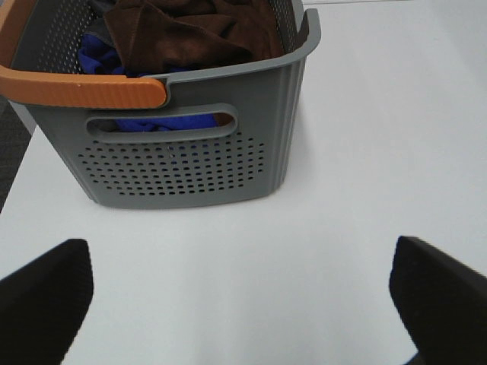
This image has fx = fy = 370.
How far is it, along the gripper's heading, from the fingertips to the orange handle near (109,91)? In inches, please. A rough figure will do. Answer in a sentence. Projected onto the approach axis, the distance from the fingertips to the orange handle near (109,91) comes to 7 in.
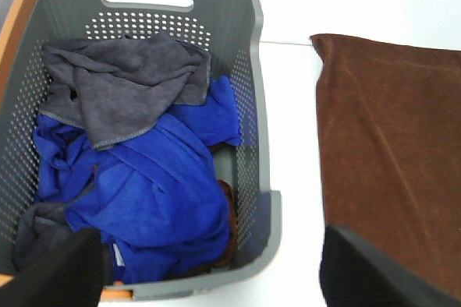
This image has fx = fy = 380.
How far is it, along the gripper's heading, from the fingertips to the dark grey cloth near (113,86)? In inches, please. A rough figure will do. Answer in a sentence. Projected onto the approach axis, the distance from the fingertips to the dark grey cloth near (113,86) comes to 16 in.
